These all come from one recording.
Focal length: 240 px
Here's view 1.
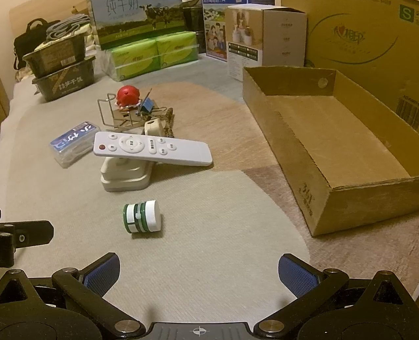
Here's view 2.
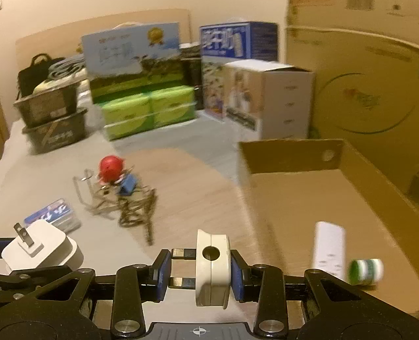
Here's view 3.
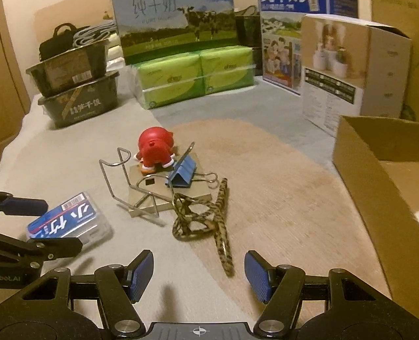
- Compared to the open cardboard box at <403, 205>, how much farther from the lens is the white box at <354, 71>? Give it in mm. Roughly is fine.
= 124
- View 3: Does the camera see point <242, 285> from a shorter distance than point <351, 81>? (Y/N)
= Y
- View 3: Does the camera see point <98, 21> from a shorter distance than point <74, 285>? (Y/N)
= N
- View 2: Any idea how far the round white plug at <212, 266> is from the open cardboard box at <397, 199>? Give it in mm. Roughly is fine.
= 311
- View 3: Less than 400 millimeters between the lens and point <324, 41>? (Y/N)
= Y
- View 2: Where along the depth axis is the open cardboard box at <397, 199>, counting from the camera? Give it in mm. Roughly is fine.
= 272
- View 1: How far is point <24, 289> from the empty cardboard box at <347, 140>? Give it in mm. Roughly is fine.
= 420
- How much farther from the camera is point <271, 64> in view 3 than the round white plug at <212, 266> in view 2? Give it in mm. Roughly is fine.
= 432
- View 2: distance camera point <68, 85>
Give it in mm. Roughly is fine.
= 556
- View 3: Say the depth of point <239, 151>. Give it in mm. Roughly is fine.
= 326
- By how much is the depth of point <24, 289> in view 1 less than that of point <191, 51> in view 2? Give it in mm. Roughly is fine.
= 1410
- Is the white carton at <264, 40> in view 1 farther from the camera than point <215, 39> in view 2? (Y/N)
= N
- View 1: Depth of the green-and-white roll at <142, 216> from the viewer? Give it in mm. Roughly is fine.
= 224
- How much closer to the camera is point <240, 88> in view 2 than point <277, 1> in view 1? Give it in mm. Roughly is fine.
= 116
